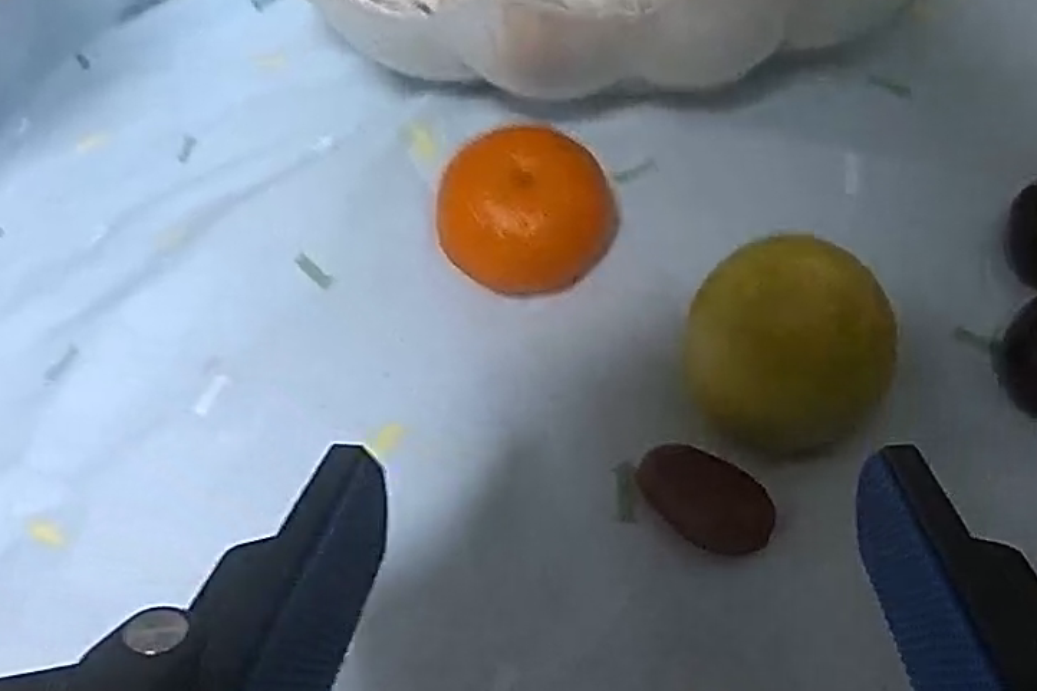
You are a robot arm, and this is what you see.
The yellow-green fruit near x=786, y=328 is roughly 4.5 cm across.
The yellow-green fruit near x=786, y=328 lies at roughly 17.4 cm from the camera.
